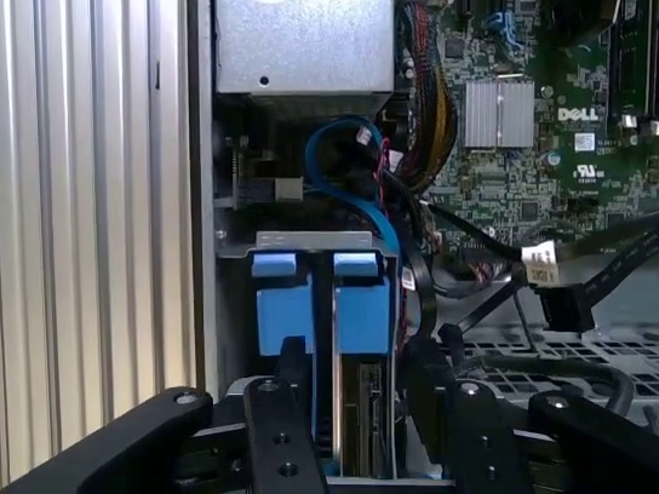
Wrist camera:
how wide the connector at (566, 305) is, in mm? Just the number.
13
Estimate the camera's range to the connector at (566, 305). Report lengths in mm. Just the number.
144
